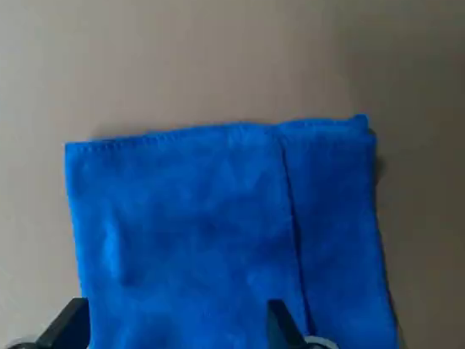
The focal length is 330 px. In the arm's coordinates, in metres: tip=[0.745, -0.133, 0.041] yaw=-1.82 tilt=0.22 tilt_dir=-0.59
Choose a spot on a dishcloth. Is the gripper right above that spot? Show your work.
Dishcloth: pixel (197, 248)
Spot straight below the gripper: (179, 296)
Offset right in the image: about 0.010 m
Offset up in the image: about 0.025 m
Image right, in the arm's axes = (cos(yaw), sin(yaw)) = (cos(-1.82), sin(-1.82)) = (-0.247, -0.969)
Image up, in the arm's axes = (-sin(yaw), cos(yaw)) = (0.969, -0.247)
Move = offset right * image right + offset up * image up = 0.010 * (-0.247, -0.969) + 0.025 * (0.969, -0.247) = (0.022, -0.016) m
New position = tip + move = (0.745, -0.133) + (0.022, -0.016) = (0.767, -0.149) m
Length of the move = sqrt(0.022^2 + (-0.016)^2) = 0.027 m
Lined up (within 0.02 m)? 0.027 >= 0.02, so no
